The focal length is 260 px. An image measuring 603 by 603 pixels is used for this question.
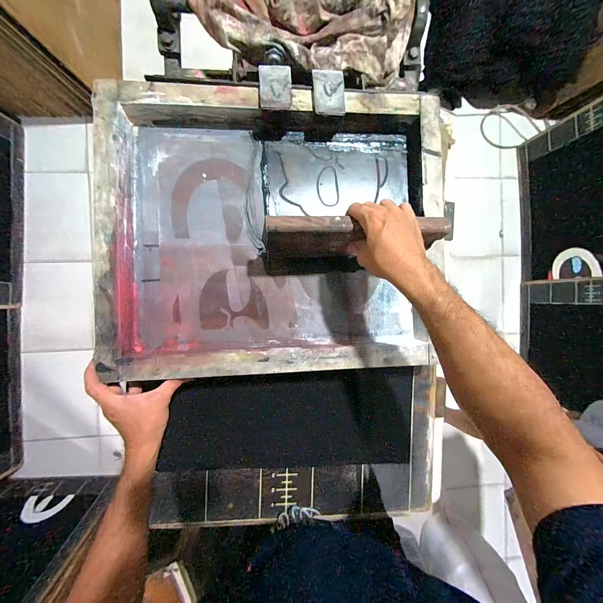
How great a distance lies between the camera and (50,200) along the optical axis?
1204 mm

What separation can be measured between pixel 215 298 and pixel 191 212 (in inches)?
6.16

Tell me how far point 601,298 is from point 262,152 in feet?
4.624

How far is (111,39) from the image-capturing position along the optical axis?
1.085 meters

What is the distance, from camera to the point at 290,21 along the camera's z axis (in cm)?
45.6

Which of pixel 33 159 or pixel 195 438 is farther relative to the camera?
pixel 33 159

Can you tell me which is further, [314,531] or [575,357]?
[575,357]

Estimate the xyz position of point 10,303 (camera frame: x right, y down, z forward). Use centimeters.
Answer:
(-126.1, 0.7, 110.9)

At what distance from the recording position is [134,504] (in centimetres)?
32.7

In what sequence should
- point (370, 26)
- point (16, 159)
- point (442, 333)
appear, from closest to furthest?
point (442, 333) → point (370, 26) → point (16, 159)

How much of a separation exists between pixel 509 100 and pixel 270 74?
1.528m

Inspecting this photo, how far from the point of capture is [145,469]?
1.166 ft

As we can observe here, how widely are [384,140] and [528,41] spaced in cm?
138.4

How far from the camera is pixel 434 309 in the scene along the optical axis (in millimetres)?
289

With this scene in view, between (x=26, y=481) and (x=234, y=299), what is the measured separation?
1533 mm

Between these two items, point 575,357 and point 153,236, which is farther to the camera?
point 575,357

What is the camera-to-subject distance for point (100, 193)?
39.3 cm

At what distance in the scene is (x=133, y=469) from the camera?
346mm

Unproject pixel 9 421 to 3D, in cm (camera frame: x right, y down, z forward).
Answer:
(-127.2, 52.3, 111.4)

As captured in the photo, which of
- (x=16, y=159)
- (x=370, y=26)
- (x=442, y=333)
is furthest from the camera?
(x=16, y=159)

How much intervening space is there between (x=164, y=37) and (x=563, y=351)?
177.3cm

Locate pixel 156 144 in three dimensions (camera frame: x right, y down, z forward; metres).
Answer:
(-0.251, -0.272, 0.443)

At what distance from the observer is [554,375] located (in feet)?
4.005
